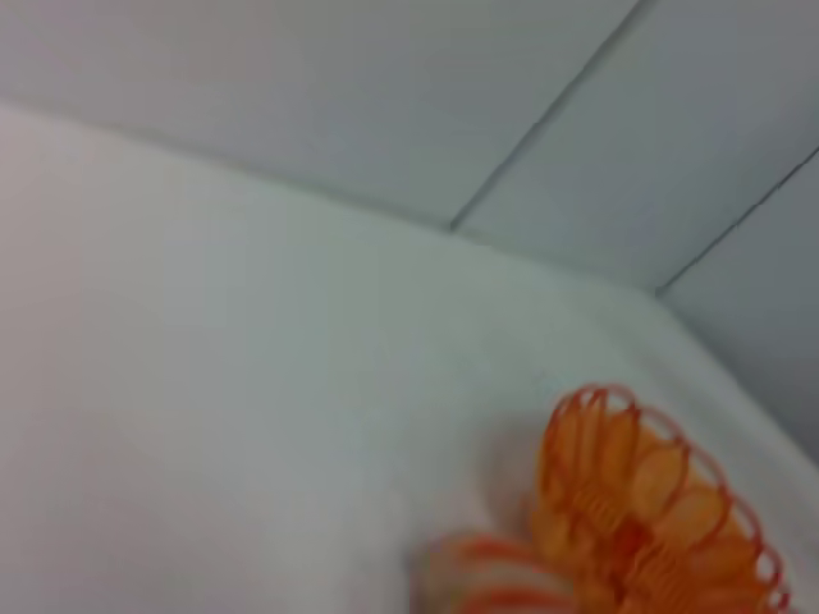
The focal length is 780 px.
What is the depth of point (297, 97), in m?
0.425
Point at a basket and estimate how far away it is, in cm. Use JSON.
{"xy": [653, 512], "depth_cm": 40.8}
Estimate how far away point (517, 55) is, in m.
0.484
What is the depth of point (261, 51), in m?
0.392
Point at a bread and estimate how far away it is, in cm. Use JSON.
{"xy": [493, 578], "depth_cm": 25.1}
